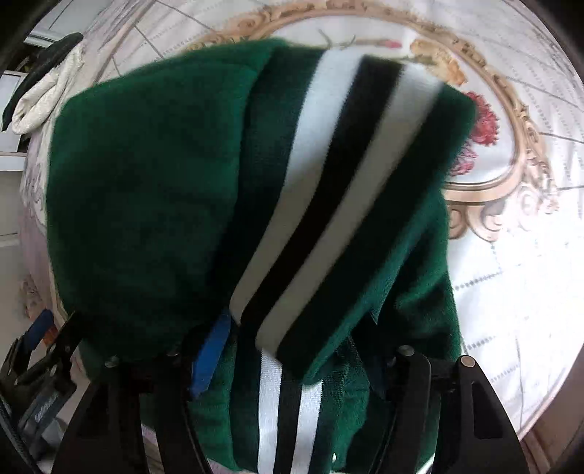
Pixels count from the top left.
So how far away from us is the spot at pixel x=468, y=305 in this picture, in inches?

That's 6.0in.

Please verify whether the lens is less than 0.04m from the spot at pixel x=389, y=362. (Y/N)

N

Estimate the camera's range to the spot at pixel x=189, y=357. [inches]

The camera is 2.7in from the spot at pixel x=189, y=357.

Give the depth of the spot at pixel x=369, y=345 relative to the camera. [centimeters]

Around 8.1cm.

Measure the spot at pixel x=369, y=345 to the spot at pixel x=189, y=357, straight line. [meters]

Just about 0.070m.

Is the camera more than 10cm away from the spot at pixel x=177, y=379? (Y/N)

N

